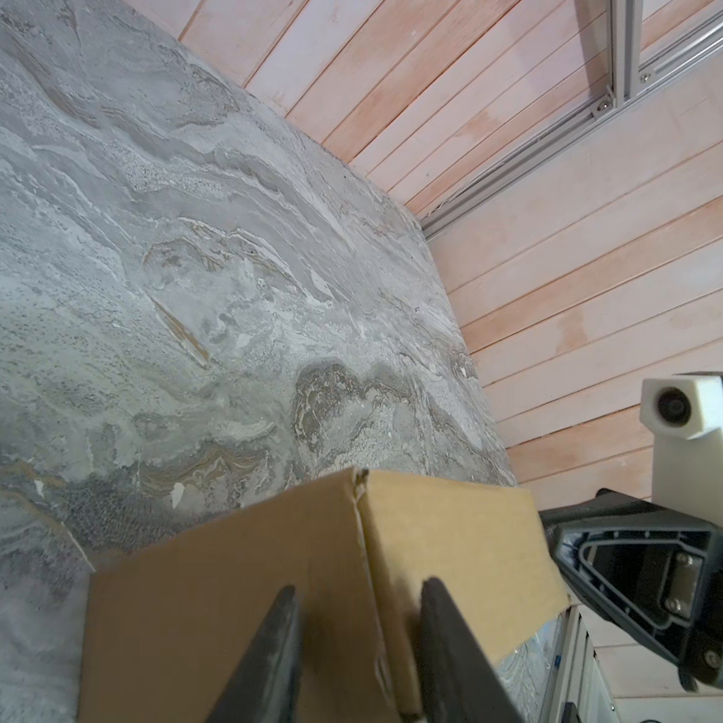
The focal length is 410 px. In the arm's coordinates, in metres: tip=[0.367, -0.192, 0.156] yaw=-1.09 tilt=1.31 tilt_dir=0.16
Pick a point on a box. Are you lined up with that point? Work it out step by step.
Box: at (356, 533)
Spot straight below the gripper: (361, 599)
Gap right in the image ≈ -0.010 m
Gap up in the image ≈ 0.011 m
Image right, in the arm's axes = (cos(yaw), sin(yaw)) = (cos(-1.09), sin(-1.09)) = (0.462, -0.887)
Image up, in the arm's axes = (-sin(yaw), cos(yaw)) = (0.887, 0.462)
Move = gap right · image right + gap up · image up = -0.010 · (0.462, -0.887) + 0.011 · (0.887, 0.462) = (0.005, 0.014) m
Goal = tip + move = (0.367, -0.192) + (0.005, 0.014) = (0.372, -0.178) m
Length of the move = √(0.005² + 0.014²) = 0.015 m
Lined up (within 0.02 m)? 0.015 < 0.02, so yes
